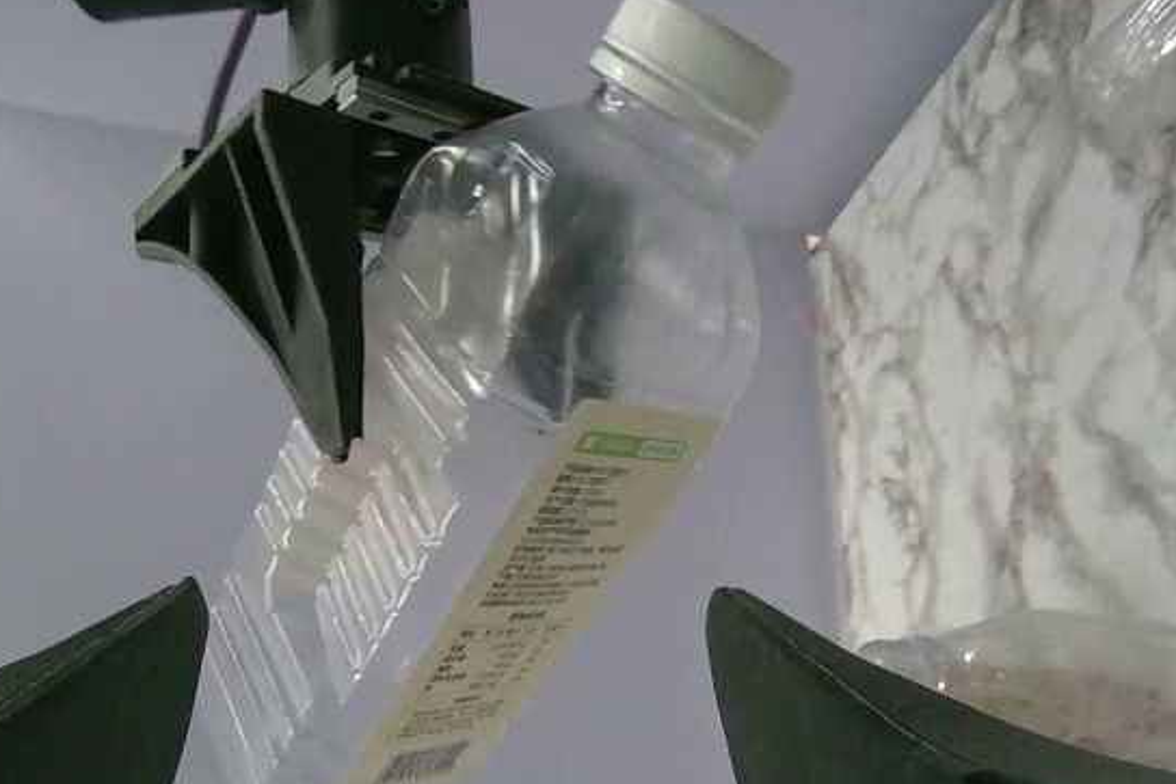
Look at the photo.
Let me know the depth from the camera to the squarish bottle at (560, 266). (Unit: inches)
~6.4 inches

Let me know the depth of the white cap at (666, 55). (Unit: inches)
~6.6 inches

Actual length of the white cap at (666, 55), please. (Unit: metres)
~0.038 metres

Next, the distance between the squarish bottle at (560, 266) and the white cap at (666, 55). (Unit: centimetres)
~4.9 centimetres

